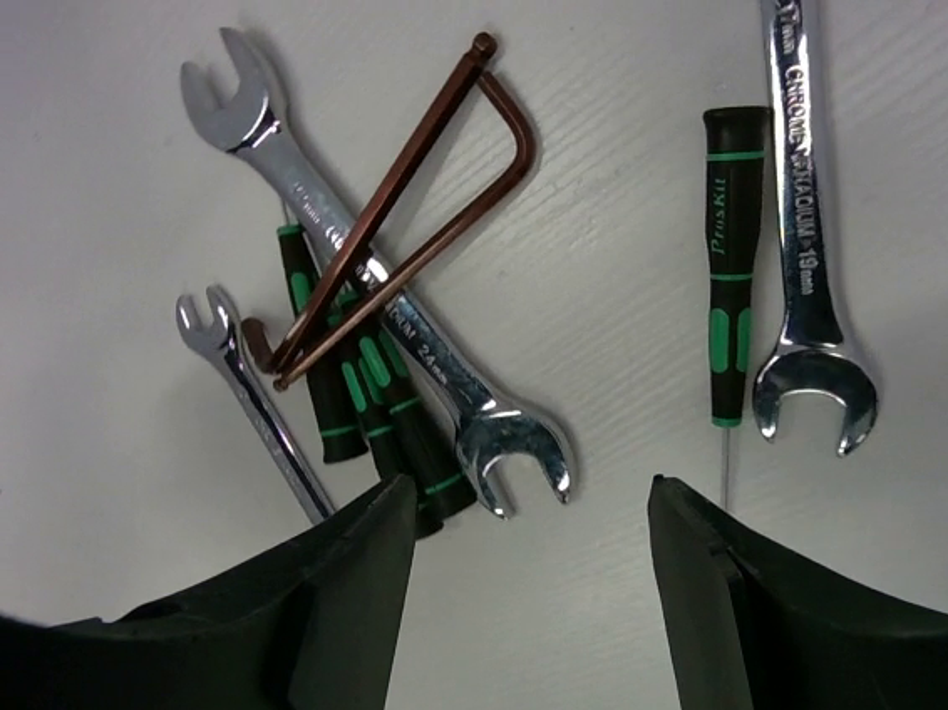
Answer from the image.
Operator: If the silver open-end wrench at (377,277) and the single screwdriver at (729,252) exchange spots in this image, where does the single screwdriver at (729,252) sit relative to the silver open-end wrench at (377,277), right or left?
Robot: left
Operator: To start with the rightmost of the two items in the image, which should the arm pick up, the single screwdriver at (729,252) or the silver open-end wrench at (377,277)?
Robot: the single screwdriver
